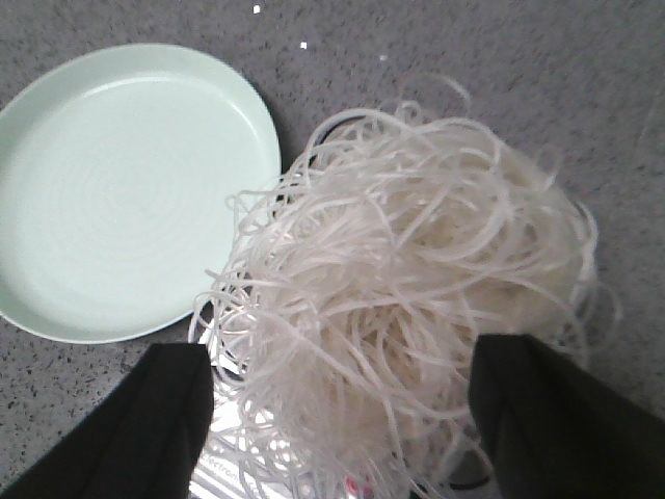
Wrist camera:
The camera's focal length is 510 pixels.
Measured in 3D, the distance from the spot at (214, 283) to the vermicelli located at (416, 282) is 129mm.
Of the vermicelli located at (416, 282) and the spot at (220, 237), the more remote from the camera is the spot at (220, 237).
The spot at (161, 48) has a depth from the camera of 326mm.
